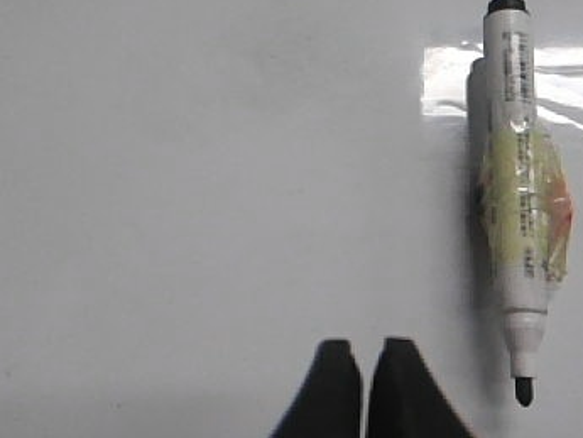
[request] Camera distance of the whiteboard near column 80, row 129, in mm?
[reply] 291 mm
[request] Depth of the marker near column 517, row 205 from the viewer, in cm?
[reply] 24.7 cm
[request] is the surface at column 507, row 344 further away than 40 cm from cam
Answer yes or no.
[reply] no
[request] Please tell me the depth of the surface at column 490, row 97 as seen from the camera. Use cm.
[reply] 26.1 cm
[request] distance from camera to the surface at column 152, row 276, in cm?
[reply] 27.3 cm
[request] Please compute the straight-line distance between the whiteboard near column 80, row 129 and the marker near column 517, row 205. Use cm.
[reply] 14.9 cm
